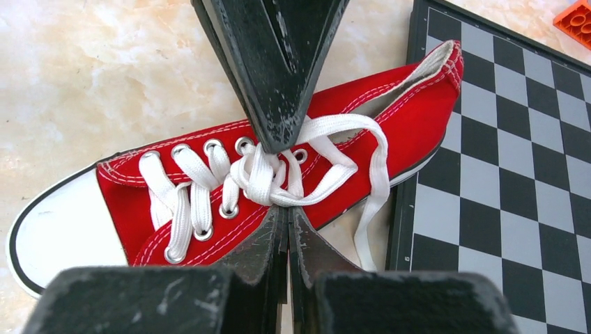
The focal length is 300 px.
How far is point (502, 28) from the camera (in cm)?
29.4
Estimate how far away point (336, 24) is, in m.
0.129
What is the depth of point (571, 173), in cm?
25.6
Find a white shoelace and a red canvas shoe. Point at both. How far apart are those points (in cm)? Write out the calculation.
White shoelace: pixel (255, 174), depth ≈ 13.4 cm
Red canvas shoe: pixel (159, 208), depth ≈ 14.5 cm
Offset across the image ≈ 5.1 cm
Depth offset = 14.5 - 13.4 = 1.1 cm
Straight-line distance = sqrt(offset across the image^2 + depth offset^2) = sqrt(5.1^2 + 1.1^2) = 5.2 cm
